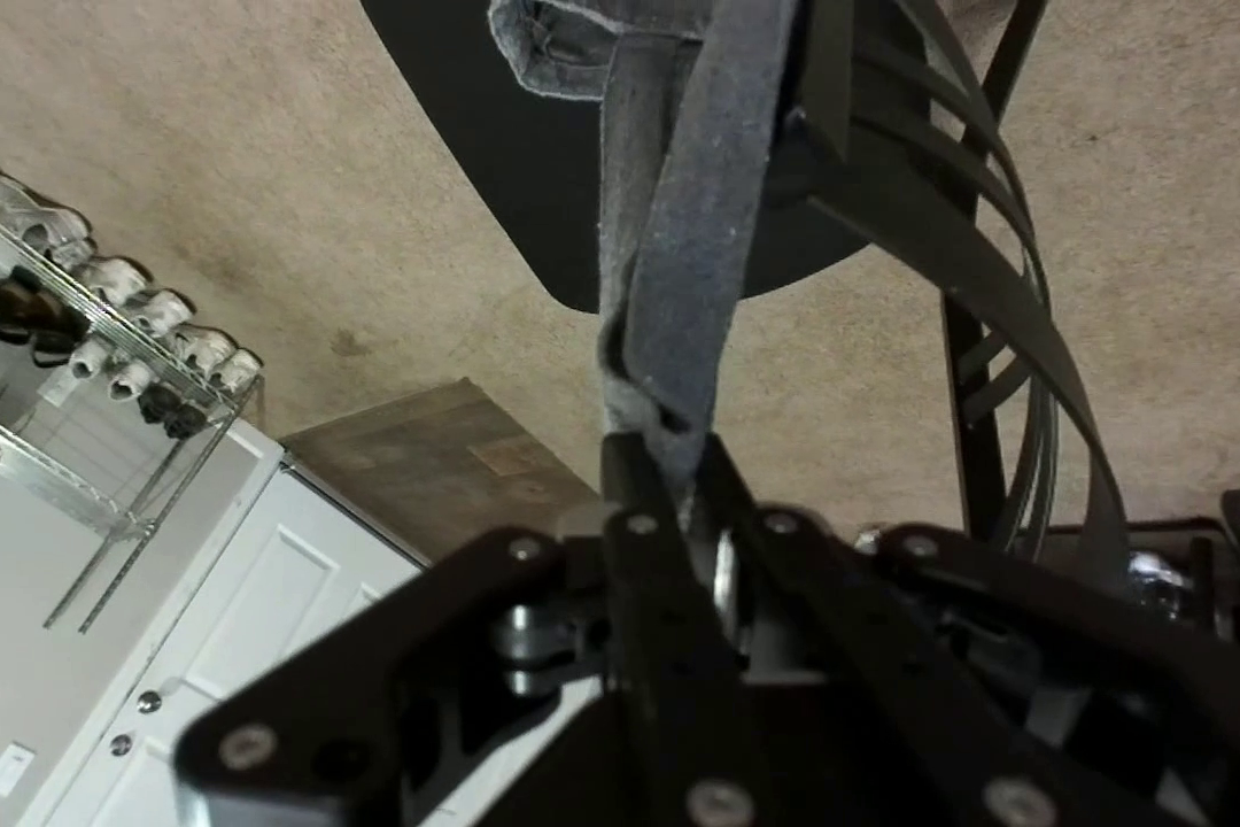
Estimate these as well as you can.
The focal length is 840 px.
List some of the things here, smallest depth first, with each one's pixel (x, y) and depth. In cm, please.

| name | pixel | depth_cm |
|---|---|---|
| white shoe | [69, 256] | 232.0 |
| white shoe | [115, 280] | 235.2 |
| white shoe | [167, 309] | 241.1 |
| white shoe | [90, 360] | 247.2 |
| white shoe | [201, 349] | 250.0 |
| white shoe | [130, 380] | 252.5 |
| white shoe | [242, 366] | 254.2 |
| black shoe | [157, 402] | 260.9 |
| black shoe | [186, 422] | 265.5 |
| brown doormat | [439, 469] | 270.2 |
| white door | [296, 566] | 305.6 |

